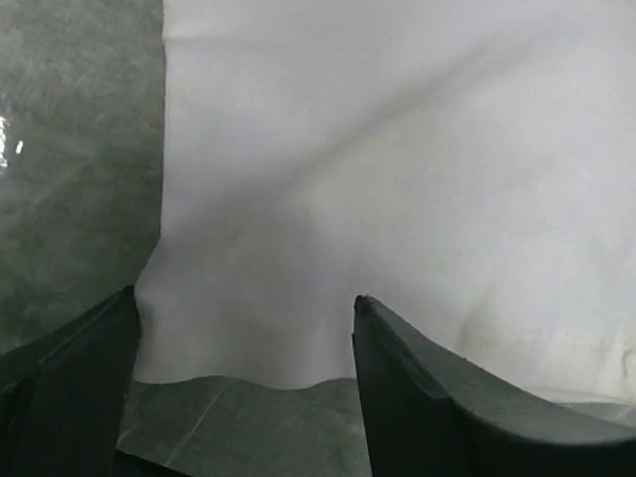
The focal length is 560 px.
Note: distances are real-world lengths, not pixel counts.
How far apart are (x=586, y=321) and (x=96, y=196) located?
0.538ft

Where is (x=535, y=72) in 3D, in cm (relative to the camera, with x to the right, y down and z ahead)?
(6.2, -4.7, 16.6)

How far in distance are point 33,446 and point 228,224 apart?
0.262 ft

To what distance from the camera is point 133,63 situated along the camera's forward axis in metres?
0.131

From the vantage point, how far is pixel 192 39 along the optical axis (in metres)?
0.134

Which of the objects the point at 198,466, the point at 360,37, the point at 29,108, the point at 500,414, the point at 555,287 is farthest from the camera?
the point at 555,287

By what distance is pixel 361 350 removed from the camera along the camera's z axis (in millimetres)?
136

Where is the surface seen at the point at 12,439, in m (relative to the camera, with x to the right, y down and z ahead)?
(-0.042, 0.028, 0.073)

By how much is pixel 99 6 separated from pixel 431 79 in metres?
0.088

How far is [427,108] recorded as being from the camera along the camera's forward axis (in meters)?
0.158

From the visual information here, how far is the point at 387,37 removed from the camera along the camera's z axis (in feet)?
0.489

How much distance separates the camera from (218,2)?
13.3cm

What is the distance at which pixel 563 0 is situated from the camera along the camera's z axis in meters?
0.162

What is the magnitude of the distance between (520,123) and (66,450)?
145 mm

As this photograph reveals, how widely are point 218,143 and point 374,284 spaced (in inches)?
2.46

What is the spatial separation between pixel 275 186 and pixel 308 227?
1.5 cm

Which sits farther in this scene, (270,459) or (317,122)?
(270,459)

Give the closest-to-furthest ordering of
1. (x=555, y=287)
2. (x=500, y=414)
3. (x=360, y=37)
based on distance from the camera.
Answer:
(x=500, y=414)
(x=360, y=37)
(x=555, y=287)

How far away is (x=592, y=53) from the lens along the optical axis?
0.170 meters

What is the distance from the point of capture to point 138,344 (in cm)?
14.6

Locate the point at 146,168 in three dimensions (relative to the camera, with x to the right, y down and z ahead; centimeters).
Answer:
(-4.3, -1.8, 13.9)

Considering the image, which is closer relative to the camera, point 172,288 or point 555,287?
point 172,288

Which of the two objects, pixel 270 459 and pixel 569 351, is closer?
pixel 270 459
